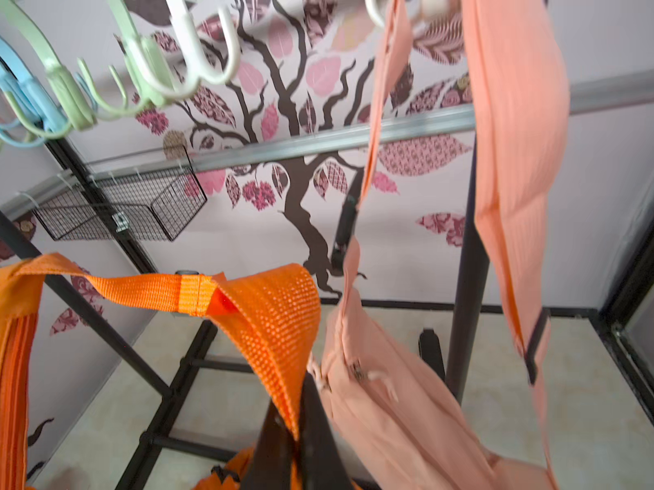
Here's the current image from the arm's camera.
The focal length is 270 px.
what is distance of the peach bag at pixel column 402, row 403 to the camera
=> 0.277 meters
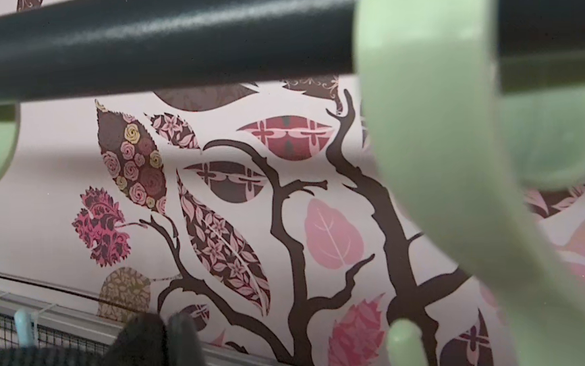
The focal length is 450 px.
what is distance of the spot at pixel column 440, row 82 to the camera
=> 0.057 meters
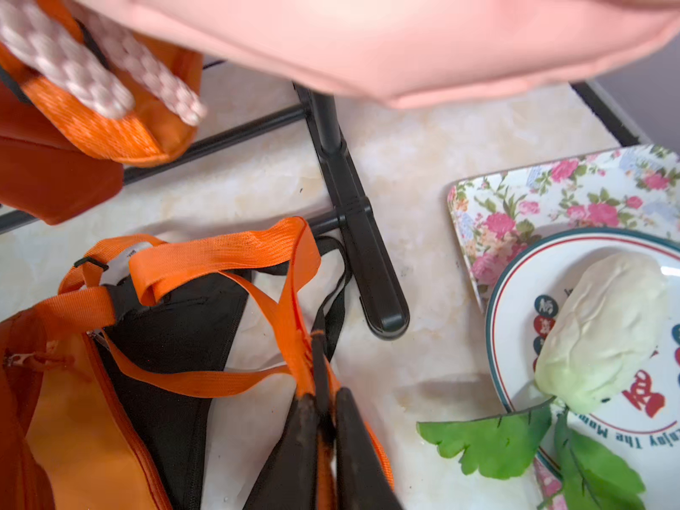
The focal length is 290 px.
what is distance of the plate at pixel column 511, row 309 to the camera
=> 0.259 meters
